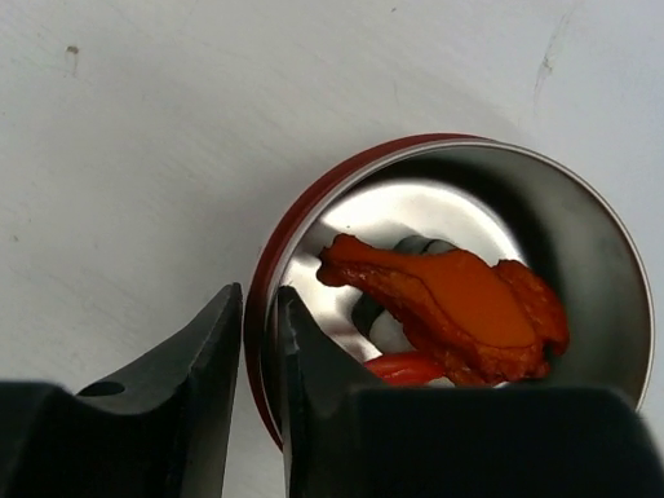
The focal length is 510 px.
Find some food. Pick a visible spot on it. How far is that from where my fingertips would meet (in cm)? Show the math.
Where the fingertips would meet: at (258, 297), depth ≈ 14.9 cm
Food: at (483, 320), depth ≈ 15.1 cm
Forward = object depth - fingertip depth = 15.1 - 14.9 = 0.2 cm
Right of the fingertips ≈ 6.7 cm
Down from the fingertips ≈ 0.7 cm
Distance = √(forward² + right² + down²) = √(0.2² + 6.7² + 0.7²) = 6.7 cm
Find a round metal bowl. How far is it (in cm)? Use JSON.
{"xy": [495, 199], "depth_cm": 17.8}
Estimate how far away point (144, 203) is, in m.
0.180
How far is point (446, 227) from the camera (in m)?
0.183
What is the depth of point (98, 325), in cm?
18.1
